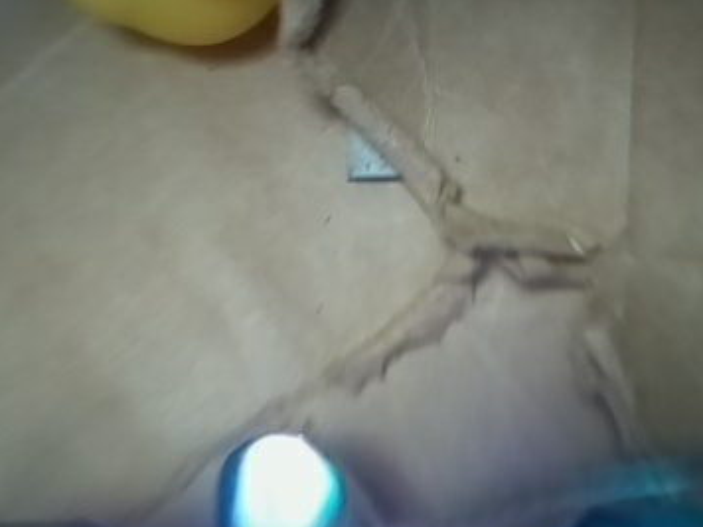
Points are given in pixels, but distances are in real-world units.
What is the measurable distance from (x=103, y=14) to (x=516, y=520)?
0.09m

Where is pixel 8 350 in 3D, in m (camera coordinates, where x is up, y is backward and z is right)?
(-0.012, -0.088, -0.047)

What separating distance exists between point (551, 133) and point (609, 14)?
0.064 feet

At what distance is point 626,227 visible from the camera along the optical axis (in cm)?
8.6

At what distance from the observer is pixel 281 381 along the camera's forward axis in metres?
0.09

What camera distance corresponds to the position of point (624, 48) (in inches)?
3.61

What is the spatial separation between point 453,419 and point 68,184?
6.3cm

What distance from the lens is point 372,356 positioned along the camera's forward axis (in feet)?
0.28

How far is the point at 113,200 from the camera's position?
3.63 inches

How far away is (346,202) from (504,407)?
3.4 cm

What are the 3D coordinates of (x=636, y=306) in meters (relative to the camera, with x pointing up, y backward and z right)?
(-0.005, -0.084, 0.037)

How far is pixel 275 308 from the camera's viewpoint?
0.09 m

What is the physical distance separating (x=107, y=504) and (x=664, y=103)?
9.2cm

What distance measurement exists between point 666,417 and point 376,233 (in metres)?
0.04

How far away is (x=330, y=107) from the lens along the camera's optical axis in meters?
0.09

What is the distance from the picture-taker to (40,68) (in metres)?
0.10

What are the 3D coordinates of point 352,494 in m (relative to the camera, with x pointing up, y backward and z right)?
(-0.029, -0.080, 0.000)

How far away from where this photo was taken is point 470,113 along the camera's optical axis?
0.301ft
